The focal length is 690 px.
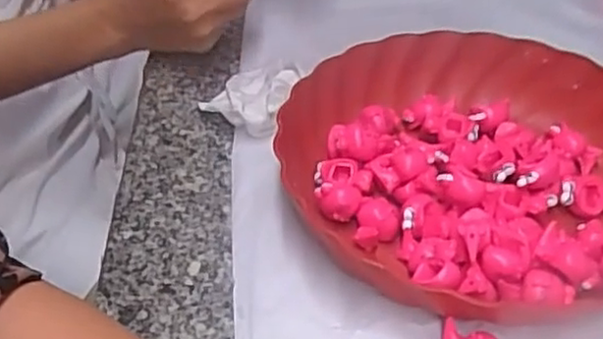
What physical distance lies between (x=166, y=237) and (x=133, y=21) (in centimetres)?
19.4

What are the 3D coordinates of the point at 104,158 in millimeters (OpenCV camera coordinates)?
(-233, -12, 803)

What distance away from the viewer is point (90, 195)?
2.282ft

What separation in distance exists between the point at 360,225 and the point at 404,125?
0.11 meters

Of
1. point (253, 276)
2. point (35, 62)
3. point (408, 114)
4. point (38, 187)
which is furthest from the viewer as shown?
point (38, 187)

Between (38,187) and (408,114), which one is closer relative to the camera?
(408,114)

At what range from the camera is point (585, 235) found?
404 mm

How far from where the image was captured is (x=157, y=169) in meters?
0.48

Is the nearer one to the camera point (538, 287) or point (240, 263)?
point (538, 287)

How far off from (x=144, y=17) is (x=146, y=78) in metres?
0.05

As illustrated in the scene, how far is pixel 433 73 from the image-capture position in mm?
508

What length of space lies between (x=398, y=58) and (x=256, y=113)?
0.356 feet

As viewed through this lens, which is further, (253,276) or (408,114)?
(408,114)

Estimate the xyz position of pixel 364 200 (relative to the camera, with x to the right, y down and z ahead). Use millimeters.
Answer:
(38, 20, 419)

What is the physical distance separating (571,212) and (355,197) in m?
0.13

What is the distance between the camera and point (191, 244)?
0.43m

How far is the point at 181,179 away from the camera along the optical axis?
18.56 inches

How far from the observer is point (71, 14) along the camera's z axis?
523 millimetres

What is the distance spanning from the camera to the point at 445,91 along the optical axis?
1.670 feet

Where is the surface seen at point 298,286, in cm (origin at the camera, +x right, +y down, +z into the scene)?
(-0.2, 6.7, 38.7)

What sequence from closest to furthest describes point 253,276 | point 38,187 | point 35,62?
point 253,276 → point 35,62 → point 38,187

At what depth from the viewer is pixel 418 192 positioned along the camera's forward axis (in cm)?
42.2

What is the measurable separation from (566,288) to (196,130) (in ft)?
0.91
